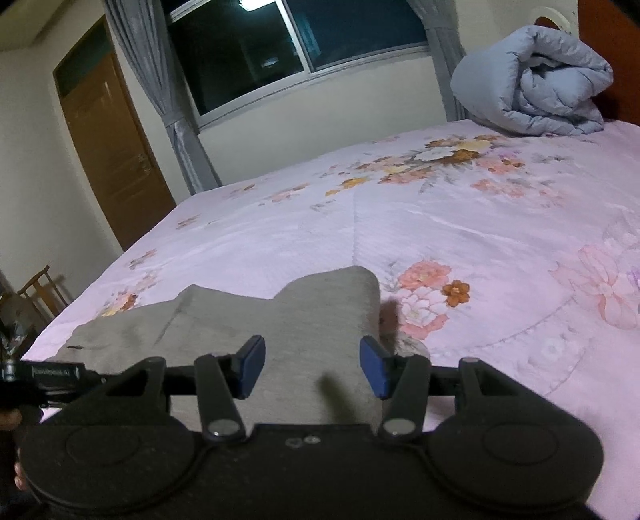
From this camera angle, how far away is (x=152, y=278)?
63.7cm

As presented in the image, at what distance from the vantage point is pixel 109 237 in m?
2.178

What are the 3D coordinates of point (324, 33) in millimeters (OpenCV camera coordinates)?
(55, -1423, 1330)

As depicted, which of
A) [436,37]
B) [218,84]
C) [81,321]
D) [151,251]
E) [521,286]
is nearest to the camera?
[521,286]

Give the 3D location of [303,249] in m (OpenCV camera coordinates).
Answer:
(-0.018, -0.038, 0.452)

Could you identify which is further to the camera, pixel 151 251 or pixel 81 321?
pixel 151 251

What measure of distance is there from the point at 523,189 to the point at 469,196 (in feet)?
0.328

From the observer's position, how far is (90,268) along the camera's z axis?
1955mm

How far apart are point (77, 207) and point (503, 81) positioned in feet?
9.290

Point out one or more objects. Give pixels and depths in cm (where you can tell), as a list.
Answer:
- wooden door [112, 140]: 171.3 cm
- pants [260, 320]
- chair [36, 296]
- rolled light-blue duvet [532, 84]: 50.8 cm

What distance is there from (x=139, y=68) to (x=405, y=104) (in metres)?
1.689

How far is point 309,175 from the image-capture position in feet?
2.957

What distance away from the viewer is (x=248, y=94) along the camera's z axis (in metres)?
1.559

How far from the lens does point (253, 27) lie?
1334 mm

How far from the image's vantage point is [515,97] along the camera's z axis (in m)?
0.557

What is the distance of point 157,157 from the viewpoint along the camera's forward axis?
1782 millimetres

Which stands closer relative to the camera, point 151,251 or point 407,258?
point 407,258

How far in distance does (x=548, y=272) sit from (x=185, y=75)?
216.4 cm
